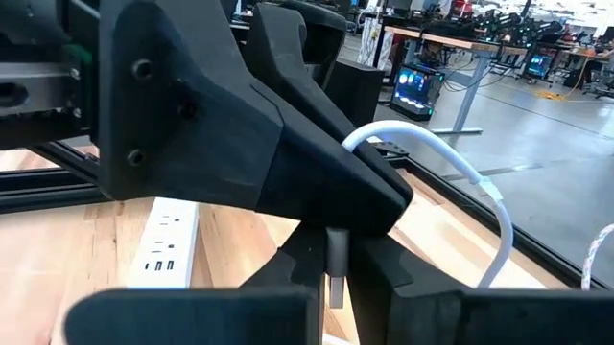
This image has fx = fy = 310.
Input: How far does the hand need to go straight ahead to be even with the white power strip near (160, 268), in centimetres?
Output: 13.5
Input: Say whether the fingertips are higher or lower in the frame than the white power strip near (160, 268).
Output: higher
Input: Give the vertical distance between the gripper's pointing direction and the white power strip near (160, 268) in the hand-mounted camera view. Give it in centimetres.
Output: down 12.7
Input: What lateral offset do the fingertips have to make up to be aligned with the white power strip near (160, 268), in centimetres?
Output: left 14.2
